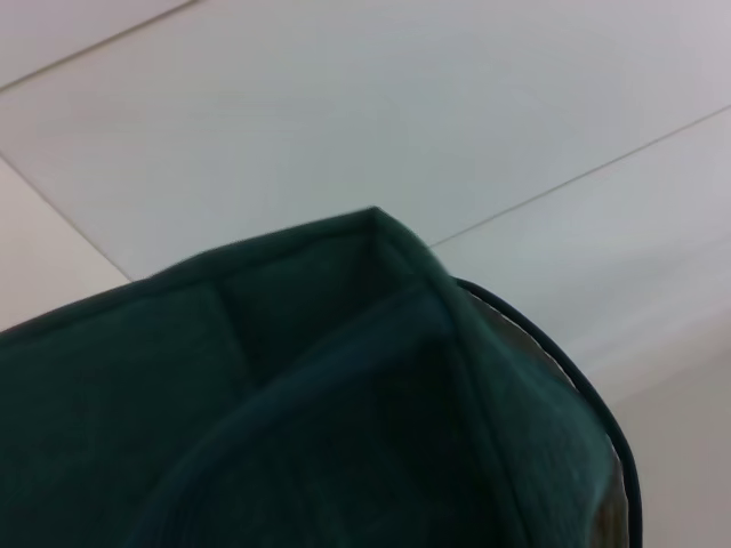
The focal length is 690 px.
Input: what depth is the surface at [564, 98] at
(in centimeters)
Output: 60.2
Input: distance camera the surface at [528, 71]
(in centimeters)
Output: 55.7
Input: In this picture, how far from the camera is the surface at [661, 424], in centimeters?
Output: 163.2
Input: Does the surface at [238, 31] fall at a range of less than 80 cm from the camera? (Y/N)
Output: Y
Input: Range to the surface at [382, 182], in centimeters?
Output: 60.4
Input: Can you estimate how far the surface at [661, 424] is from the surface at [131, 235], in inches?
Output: 57.1
